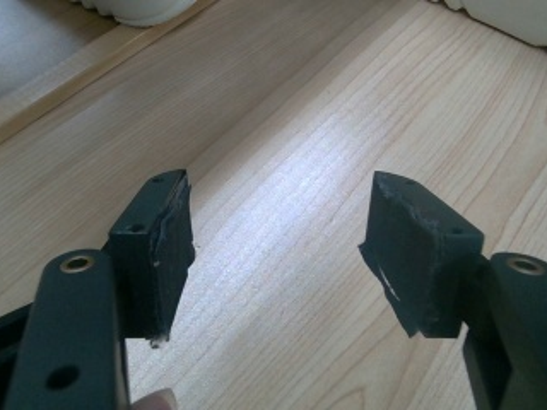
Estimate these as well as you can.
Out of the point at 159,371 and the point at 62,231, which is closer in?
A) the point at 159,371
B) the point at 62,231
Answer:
A
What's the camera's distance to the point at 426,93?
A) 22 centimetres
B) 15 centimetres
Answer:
A
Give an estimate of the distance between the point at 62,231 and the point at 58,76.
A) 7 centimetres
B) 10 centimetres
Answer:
B
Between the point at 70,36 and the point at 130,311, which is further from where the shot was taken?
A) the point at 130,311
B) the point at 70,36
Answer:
B
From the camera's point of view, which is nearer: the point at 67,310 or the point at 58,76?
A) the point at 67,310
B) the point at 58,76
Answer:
A
